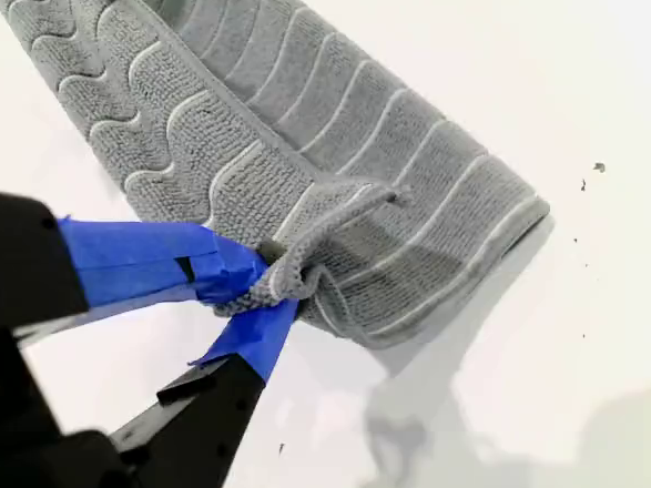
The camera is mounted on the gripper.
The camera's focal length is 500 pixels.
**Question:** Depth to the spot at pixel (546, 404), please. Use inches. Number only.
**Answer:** 7

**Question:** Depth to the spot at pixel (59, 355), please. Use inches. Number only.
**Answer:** 12

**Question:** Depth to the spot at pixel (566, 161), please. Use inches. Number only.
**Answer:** 7

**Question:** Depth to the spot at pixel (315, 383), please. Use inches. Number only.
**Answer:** 8

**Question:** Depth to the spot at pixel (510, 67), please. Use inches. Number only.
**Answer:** 7

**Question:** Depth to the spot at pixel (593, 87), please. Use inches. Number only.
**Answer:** 7

